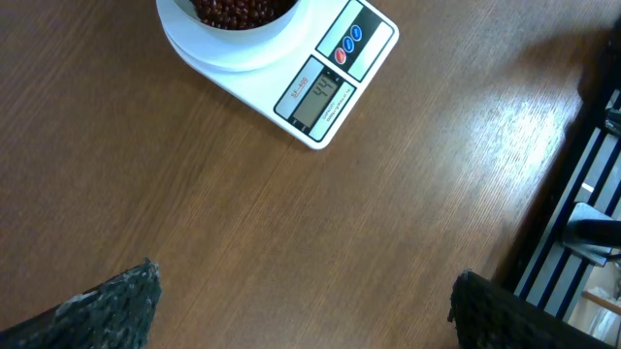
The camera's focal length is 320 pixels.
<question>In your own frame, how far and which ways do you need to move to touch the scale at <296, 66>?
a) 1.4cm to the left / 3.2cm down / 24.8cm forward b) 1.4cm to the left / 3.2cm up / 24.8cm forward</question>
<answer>b) 1.4cm to the left / 3.2cm up / 24.8cm forward</answer>
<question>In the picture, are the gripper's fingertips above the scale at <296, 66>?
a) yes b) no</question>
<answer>b) no</answer>
